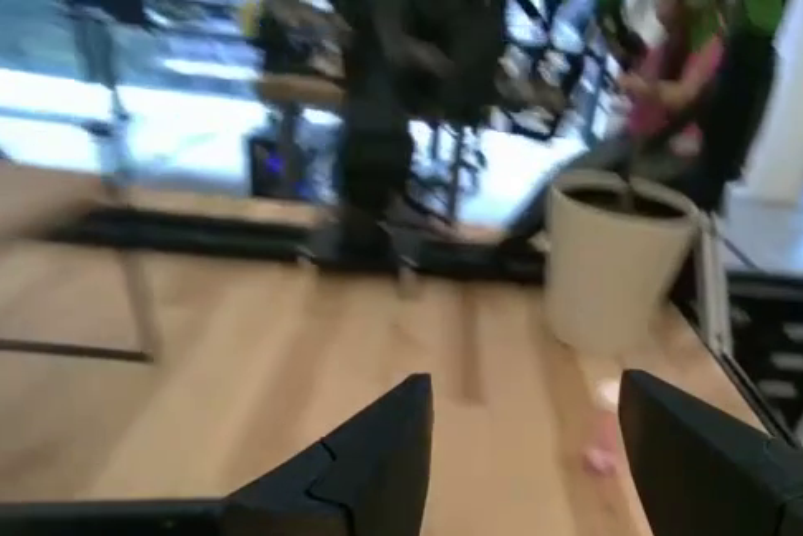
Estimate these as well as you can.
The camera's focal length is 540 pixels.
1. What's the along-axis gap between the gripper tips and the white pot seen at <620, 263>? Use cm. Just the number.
34.3
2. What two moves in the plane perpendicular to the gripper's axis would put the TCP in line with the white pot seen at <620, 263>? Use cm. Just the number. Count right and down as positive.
11.1, 6.9
